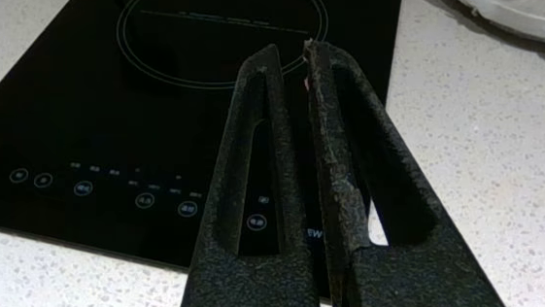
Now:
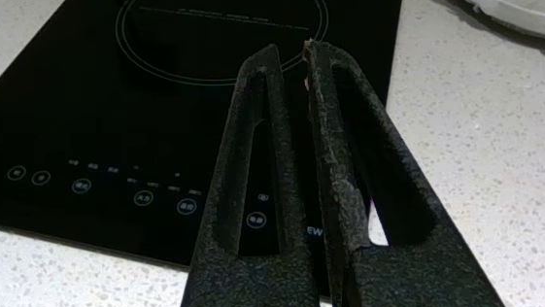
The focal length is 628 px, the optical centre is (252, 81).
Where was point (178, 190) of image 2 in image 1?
[179, 193]
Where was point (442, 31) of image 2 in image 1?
[441, 34]
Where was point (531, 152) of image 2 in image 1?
[529, 154]
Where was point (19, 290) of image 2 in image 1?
[22, 292]
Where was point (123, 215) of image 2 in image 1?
[125, 217]
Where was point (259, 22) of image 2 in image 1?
[259, 26]
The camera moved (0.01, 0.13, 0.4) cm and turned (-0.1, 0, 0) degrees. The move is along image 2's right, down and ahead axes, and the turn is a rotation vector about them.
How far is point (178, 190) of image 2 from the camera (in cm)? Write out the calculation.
In image 1: (179, 193)
Lens distortion: small
Corrected for the turn = (179, 193) rotated by (0.1, 0, 0) degrees = (179, 192)
Parallax in y = 192 − 190 = 2 px, too small to triangulate
Depth by eye ≈ 42.1 cm
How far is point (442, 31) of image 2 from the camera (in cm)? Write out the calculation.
In image 1: (441, 34)
Lens distortion: small
Corrected for the turn = (441, 34) rotated by (0.1, 0, 0) degrees = (441, 33)
Parallax in y = 33 − 31 = 2 px, too small to triangulate
Depth by eye ≈ 55.2 cm
